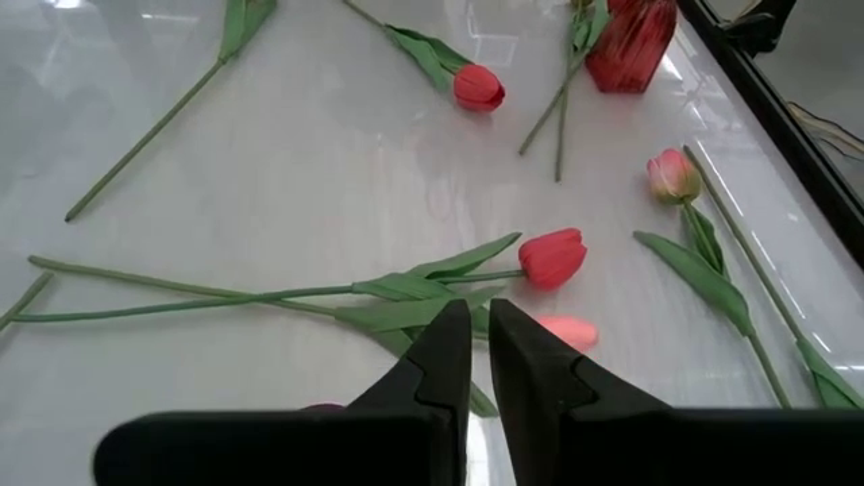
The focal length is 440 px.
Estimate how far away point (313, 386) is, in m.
0.246
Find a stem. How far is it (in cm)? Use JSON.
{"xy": [151, 134], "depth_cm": 33.4}
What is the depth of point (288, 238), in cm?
29.9
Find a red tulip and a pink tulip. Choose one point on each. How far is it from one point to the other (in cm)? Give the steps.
Red tulip: pixel (554, 251), depth: about 28.1 cm
Pink tulip: pixel (672, 174), depth: about 34.5 cm
Difference across the image: about 12.7 cm
Depth difference = 34.5 - 28.1 = 6.4 cm
Total distance = sqrt(difference across the image^2 + depth difference^2) = sqrt(12.7^2 + 6.4^2) = 14.2 cm
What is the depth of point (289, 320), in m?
0.266
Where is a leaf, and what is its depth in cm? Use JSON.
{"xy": [706, 281], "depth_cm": 31.2}
